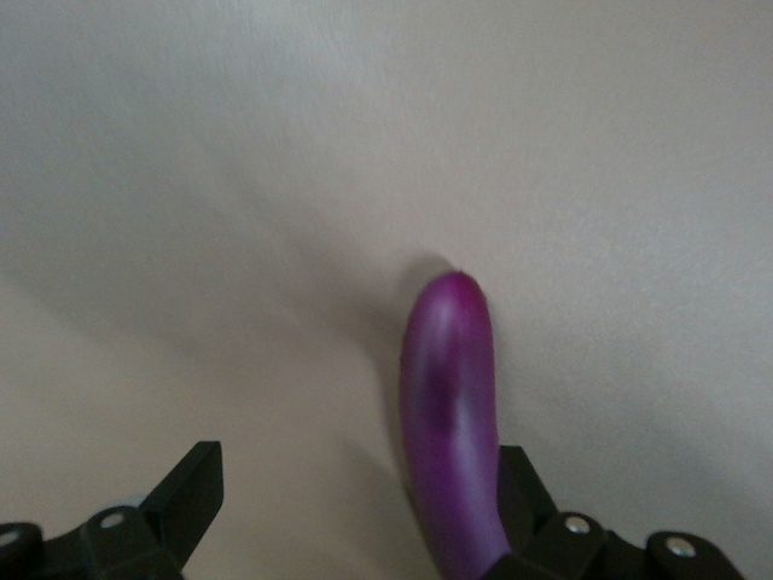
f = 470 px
Homework: in the wrist camera image, how far above or below the gripper axis is the long purple eggplant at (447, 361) in centimetres?
Answer:
Up: 3.5 cm
How far does the hand have to reach forward to get level with the long purple eggplant in centimetres?
Answer:
1.8 cm
The long purple eggplant — left of the gripper or not? Write 1 for yes and 0 for no.
Answer:
0
